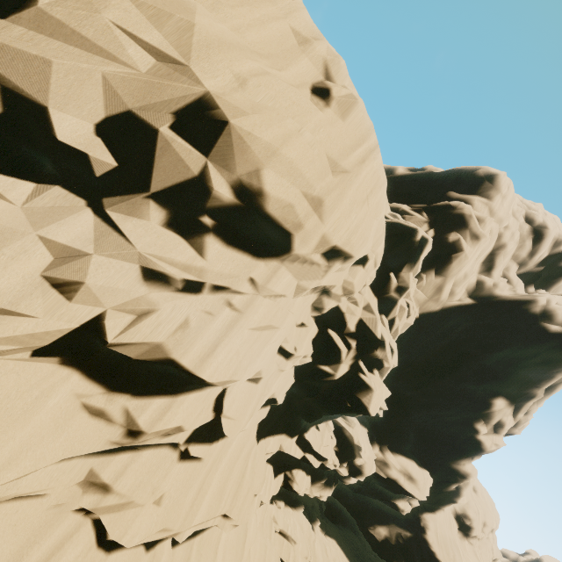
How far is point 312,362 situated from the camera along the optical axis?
13.3 m

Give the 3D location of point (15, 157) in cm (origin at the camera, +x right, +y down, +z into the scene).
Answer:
(-429, -199, 454)

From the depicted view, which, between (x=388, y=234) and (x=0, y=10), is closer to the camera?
(x=0, y=10)

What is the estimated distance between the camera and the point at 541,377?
86.3ft

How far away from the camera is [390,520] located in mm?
30281

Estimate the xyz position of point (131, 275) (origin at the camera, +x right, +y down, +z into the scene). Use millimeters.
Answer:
(-2770, -106, 5199)

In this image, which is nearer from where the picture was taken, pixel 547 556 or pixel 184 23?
pixel 184 23

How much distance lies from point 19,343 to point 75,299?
3.47 feet

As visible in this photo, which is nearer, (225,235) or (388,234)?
(225,235)

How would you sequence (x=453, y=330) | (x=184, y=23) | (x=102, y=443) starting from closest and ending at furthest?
(x=184, y=23) < (x=102, y=443) < (x=453, y=330)

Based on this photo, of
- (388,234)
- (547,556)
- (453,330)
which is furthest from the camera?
(547,556)

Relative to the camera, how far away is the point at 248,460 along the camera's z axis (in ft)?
39.7

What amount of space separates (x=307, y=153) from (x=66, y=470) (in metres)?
8.85

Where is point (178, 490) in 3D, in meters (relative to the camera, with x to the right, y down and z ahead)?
(-3.07, 6.29, 8.45)

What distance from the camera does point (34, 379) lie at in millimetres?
5035

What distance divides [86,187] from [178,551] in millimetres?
12759

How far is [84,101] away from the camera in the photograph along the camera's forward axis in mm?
4395

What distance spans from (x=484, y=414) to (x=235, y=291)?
1248 inches

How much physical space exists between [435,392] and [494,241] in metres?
14.6

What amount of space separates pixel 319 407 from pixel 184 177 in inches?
512

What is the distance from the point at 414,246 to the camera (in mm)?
14719

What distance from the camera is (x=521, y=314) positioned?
23.4 m

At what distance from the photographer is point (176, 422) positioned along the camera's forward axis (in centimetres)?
677
